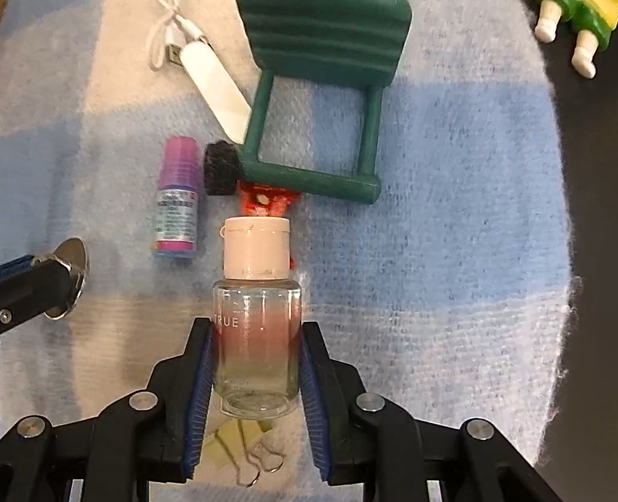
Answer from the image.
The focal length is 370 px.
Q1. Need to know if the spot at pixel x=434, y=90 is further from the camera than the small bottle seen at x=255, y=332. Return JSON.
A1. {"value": true}

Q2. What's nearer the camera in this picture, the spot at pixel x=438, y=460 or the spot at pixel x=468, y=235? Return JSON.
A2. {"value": "spot at pixel x=438, y=460"}

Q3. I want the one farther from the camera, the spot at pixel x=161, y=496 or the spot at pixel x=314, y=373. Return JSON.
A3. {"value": "spot at pixel x=161, y=496"}

